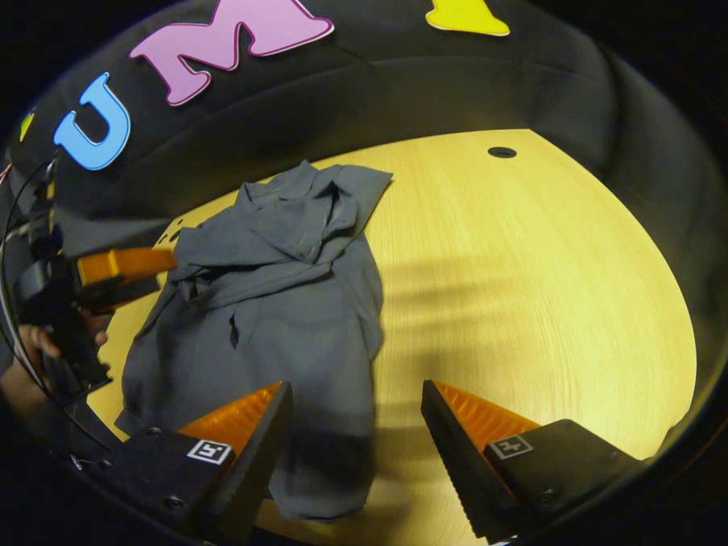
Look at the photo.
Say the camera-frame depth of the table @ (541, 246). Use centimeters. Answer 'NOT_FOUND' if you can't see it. From the viewpoint of this photo, the table @ (541, 246) is 23.9 cm away.
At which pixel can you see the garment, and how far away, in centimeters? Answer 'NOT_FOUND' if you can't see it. (283, 287), 29.2 cm
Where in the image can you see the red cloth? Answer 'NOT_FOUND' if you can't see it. NOT_FOUND
